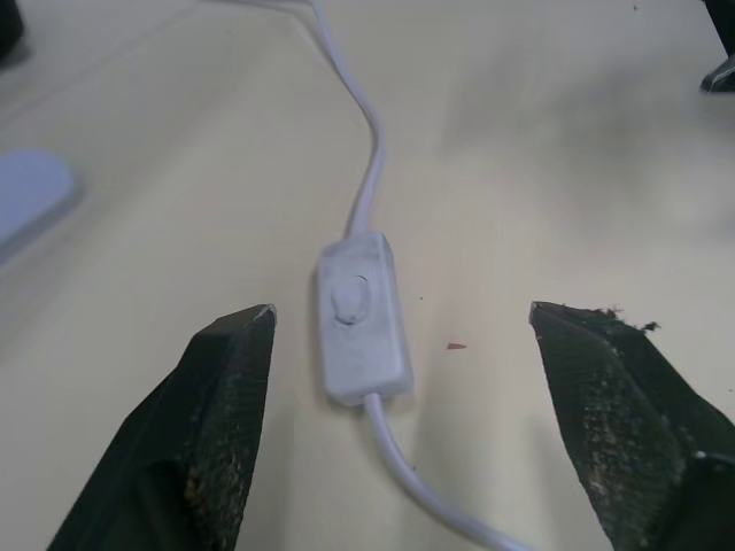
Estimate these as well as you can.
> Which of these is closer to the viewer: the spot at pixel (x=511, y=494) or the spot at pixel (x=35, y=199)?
The spot at pixel (x=511, y=494).
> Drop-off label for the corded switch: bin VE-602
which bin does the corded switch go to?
The corded switch goes to bin VE-602.
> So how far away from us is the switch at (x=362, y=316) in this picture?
Around 6.1 in.
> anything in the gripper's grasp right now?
no, nothing held
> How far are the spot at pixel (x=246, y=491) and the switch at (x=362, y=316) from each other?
Around 3.2 in.
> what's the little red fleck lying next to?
the inline cord switch
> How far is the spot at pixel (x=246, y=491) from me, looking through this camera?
Around 3.1 in.
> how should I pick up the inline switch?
grip the housing's sides, don't press the button or yank the cord
